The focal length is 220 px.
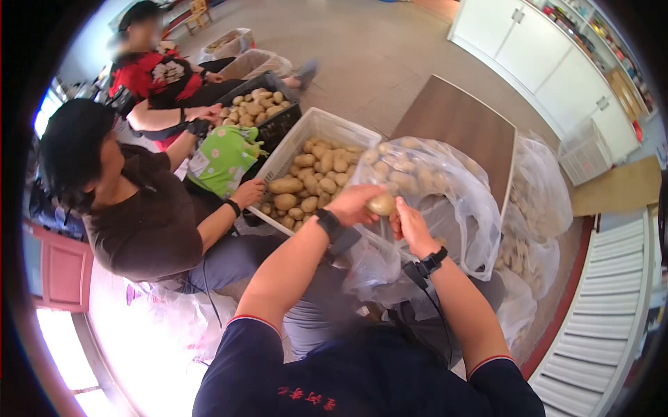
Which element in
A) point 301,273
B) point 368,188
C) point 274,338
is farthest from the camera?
point 368,188

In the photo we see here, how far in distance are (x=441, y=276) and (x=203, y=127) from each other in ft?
2.73

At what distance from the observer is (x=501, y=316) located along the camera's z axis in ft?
2.21

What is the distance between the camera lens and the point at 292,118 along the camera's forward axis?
2.743 feet

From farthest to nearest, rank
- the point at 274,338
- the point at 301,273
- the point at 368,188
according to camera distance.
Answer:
1. the point at 368,188
2. the point at 301,273
3. the point at 274,338

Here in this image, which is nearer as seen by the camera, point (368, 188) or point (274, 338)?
point (274, 338)

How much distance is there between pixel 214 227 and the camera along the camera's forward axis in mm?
501

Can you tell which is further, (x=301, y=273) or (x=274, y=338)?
(x=301, y=273)

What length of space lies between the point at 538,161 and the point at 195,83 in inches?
75.17

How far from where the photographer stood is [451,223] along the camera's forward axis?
662 millimetres

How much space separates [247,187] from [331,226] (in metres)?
0.39

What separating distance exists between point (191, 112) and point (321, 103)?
0.77 m

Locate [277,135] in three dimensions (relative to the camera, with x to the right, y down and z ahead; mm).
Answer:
(-313, -362, 848)

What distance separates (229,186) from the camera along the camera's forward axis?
68.1 centimetres

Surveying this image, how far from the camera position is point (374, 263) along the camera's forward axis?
54.3 centimetres

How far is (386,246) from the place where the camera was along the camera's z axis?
0.63 metres

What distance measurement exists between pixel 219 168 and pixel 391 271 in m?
0.64

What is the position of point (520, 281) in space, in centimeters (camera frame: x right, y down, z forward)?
(78.3, 29.1, 72.0)

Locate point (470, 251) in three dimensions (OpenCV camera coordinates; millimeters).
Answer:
(396, 109, 619)

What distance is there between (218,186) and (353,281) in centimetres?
53.9

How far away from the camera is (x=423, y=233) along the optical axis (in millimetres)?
433

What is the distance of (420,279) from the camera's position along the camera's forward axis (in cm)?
44.3
